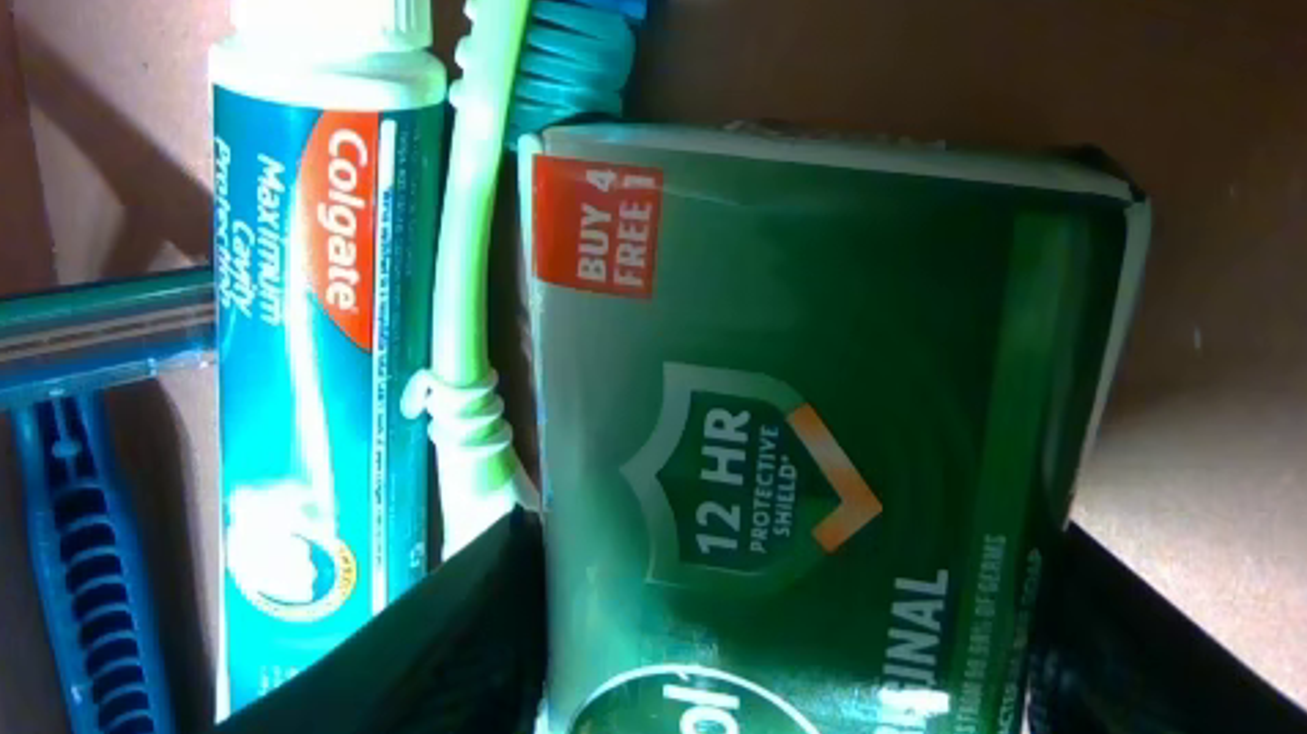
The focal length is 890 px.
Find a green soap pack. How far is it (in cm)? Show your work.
Location: (828, 310)
Endpoints: (541, 439), (1086, 439)
Size in the image = 1086 - 541 = 545 px
True size ≈ 4.8 cm
Depth = focal length * true size / size in the image = 890 * 4.8 / 545 = 7.8 cm
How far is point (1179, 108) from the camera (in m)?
0.092
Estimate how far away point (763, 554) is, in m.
0.078
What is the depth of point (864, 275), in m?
0.072
